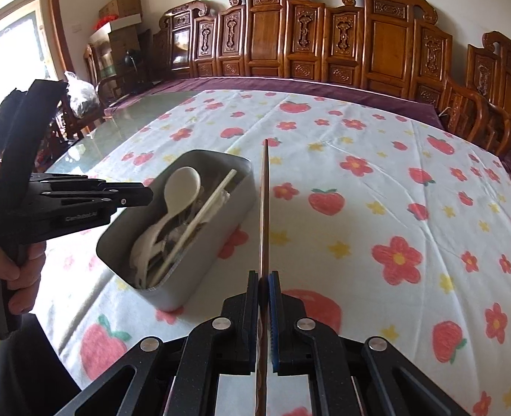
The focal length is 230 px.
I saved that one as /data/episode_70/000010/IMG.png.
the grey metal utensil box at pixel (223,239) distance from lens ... 26.6 cm.
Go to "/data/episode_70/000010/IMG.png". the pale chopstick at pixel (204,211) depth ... 27.7 cm.
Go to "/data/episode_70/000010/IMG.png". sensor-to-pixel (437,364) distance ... 13.5 cm.
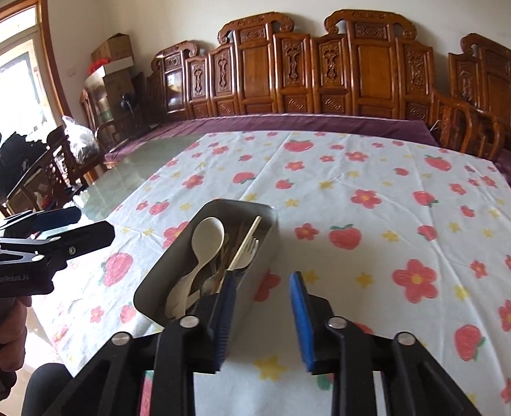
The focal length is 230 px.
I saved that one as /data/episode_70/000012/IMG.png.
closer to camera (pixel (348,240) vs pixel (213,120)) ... Pixel (348,240).
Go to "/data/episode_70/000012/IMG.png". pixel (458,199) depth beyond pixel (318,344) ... 26.2 cm.
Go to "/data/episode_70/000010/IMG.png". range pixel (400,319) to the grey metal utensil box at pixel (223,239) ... 21.8 cm.
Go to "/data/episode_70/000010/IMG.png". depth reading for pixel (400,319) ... 18.1 cm.
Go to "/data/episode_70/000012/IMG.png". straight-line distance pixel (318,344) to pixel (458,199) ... 47.4 cm.
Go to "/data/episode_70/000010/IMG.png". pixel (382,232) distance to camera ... 26.0 cm.
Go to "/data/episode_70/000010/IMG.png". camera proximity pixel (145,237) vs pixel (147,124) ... Pixel (145,237).
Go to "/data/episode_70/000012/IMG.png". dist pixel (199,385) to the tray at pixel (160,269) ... 15.4 cm.
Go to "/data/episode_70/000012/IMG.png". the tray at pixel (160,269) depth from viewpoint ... 27.7 cm.
